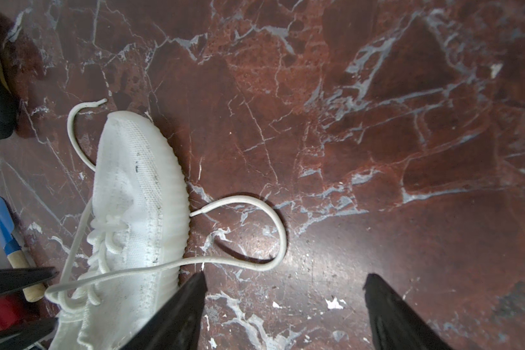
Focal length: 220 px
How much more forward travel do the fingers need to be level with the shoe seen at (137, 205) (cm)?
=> 8.9 cm
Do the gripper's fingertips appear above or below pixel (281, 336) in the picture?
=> above
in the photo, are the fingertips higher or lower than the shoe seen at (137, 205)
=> lower
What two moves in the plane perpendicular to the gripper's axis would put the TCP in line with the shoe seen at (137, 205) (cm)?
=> 12.2 cm left / 2.8 cm down
